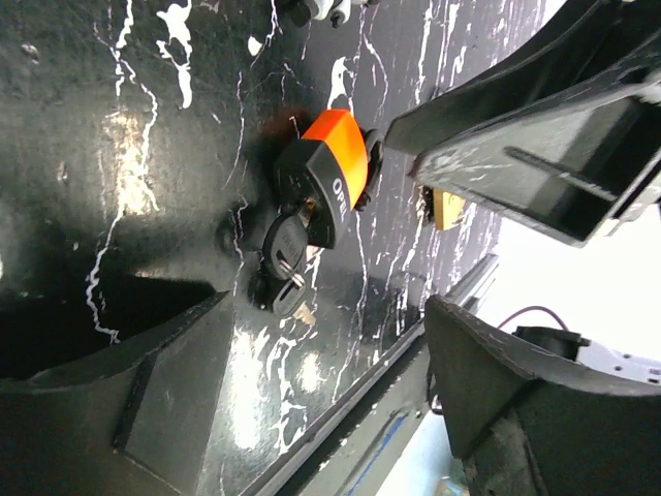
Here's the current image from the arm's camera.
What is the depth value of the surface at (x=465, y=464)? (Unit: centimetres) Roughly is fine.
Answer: The camera is 10 cm from the surface at (x=465, y=464).
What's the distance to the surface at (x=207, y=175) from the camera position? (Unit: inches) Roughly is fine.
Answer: Close to 5 in.
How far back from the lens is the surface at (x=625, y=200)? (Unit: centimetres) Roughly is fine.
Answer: 17 cm or so.
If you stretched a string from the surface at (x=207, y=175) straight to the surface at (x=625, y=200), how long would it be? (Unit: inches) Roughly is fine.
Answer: The distance is about 7 in.
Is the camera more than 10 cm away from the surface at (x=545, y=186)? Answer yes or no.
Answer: Yes
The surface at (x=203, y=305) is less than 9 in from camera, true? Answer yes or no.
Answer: Yes
